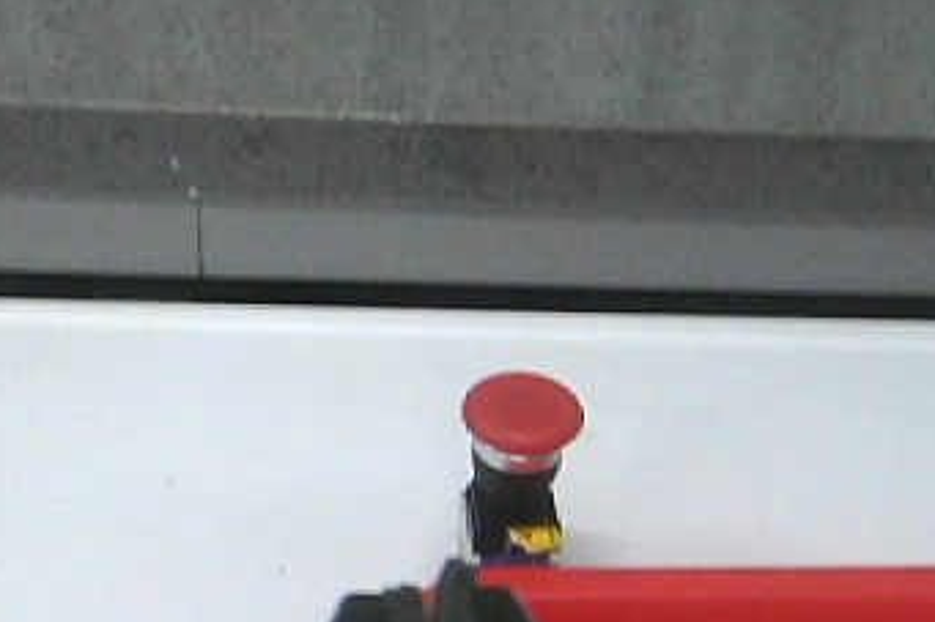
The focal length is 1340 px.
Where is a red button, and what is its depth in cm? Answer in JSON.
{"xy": [516, 412], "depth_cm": 42.1}
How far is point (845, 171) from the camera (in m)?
0.554
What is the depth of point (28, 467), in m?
0.497
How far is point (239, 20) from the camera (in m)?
0.600
